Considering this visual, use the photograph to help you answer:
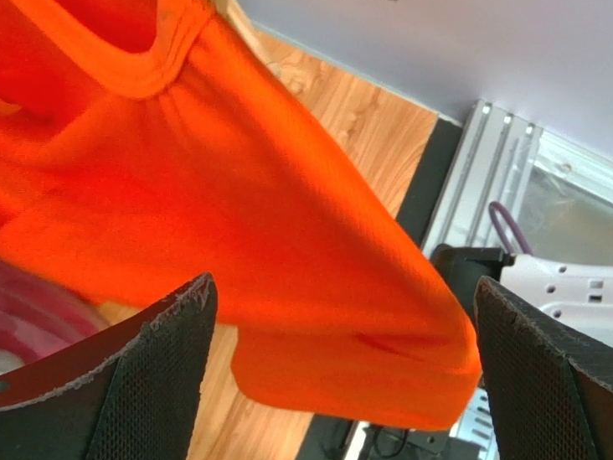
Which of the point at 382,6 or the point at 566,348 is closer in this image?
the point at 566,348

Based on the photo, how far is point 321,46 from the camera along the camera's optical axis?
673 millimetres

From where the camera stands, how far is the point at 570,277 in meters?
0.36

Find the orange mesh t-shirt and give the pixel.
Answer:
(219,190)

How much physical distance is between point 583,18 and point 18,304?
1.875 ft

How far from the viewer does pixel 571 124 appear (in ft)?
2.07

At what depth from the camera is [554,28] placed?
52.9 centimetres

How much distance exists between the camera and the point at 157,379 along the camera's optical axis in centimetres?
10.7

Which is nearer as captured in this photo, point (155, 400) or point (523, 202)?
point (155, 400)

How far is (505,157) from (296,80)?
0.27 m

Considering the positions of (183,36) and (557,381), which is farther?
(183,36)

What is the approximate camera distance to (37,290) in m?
0.46

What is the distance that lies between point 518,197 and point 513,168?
38 mm

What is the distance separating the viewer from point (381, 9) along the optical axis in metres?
0.59

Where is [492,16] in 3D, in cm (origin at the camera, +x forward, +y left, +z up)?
(54.8, -19.5, 22.3)

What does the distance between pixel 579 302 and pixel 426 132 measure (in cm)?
33.0

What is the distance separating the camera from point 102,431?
85 millimetres

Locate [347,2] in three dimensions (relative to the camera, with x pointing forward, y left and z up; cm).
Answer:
(60.3, -4.6, 25.6)
